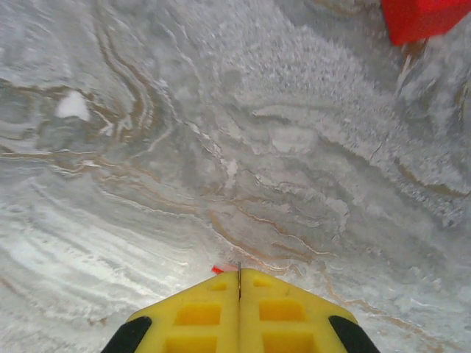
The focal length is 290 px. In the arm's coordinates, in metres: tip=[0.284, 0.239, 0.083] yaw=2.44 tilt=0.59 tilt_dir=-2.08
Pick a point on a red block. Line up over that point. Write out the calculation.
Red block: pixel (413, 20)
Going straight down, the gripper lands at: (254, 257)
Error right in the image ≈ 0.081 m
Error up in the image ≈ 0.113 m
Image right, in the arm's axes = (cos(yaw), sin(yaw)) = (cos(2.44), sin(2.44)) = (-0.764, 0.645)
Image up, in the arm's axes = (-sin(yaw), cos(yaw)) = (-0.645, -0.764)
Move = error right × image right + error up × image up = 0.081 × (-0.764, 0.645) + 0.113 × (-0.645, -0.764) = (-0.135, -0.034) m
Goal = tip + move = (0.284, 0.239) + (-0.135, -0.034) = (0.149, 0.205) m
Distance to move = √((-0.135)² + (-0.034)²) = 0.139 m
Already lined up (within 0.02 m)? 0.139 ≥ 0.02, so no
